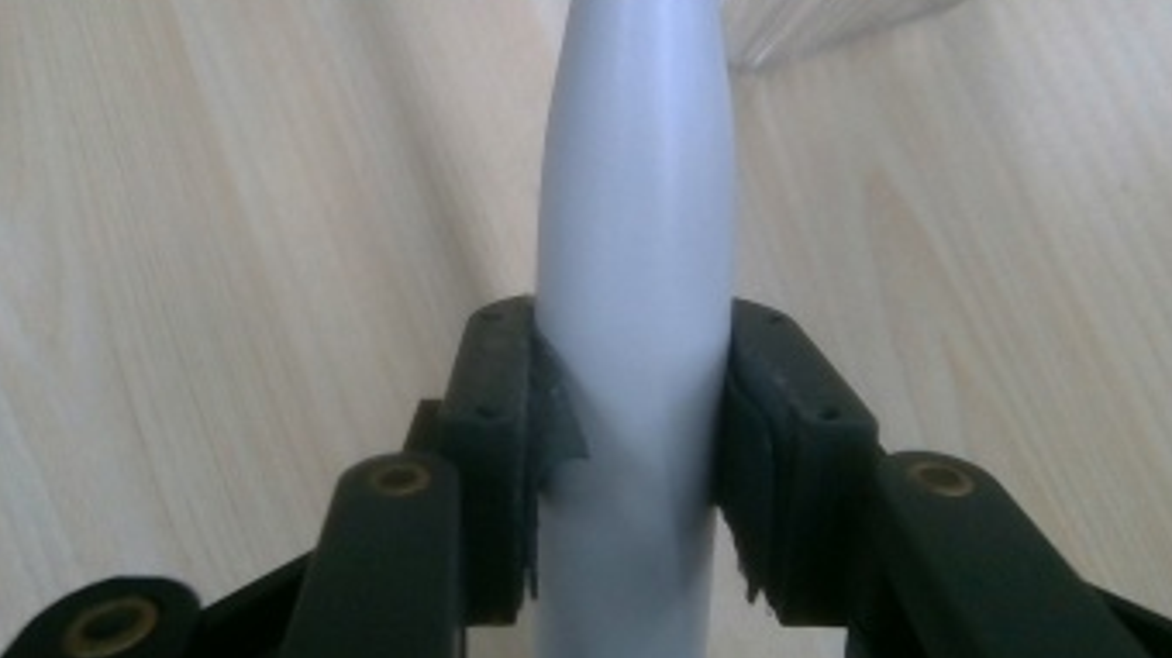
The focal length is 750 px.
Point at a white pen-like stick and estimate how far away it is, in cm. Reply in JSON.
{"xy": [635, 239], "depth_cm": 8.4}
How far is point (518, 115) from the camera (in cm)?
18.0
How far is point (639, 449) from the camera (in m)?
0.087
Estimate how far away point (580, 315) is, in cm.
8.7
